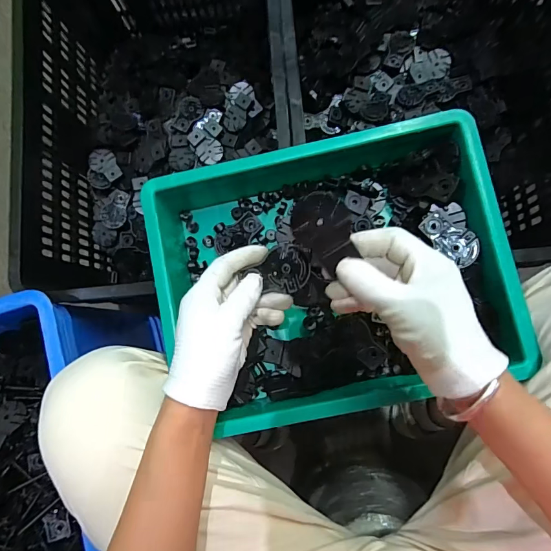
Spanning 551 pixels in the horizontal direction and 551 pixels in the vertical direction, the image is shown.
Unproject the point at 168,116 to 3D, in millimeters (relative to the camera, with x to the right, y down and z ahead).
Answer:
(-178, -265, 651)

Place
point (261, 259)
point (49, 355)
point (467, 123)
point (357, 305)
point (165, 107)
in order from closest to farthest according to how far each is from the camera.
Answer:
point (357, 305) < point (261, 259) < point (467, 123) < point (49, 355) < point (165, 107)

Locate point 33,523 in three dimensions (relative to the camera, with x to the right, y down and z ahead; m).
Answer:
(-0.288, 0.296, 0.465)

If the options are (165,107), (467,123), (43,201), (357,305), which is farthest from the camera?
(165,107)

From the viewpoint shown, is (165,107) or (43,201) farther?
(165,107)

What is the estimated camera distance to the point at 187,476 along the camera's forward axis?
290mm

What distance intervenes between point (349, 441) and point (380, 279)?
54.9 centimetres

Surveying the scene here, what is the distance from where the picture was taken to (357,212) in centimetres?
42.9

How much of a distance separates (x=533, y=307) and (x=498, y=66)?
435 millimetres

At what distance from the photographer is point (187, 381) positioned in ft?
0.955

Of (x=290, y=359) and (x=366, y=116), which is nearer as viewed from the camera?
(x=290, y=359)

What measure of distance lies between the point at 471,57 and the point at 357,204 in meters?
0.367

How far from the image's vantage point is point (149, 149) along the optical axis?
24.68 inches

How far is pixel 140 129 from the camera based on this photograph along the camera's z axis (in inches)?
25.57

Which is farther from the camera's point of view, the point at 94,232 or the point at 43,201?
the point at 94,232

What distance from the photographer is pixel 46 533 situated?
47.2 centimetres

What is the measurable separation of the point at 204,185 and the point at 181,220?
0.053m

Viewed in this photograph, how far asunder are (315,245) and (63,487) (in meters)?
0.288

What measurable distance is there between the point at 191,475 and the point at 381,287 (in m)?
0.199

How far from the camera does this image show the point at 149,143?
633mm

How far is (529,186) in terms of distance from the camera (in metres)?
0.581

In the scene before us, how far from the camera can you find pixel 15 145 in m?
0.505

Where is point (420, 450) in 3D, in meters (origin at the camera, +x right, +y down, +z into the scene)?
(0.241, 0.291, 0.646)
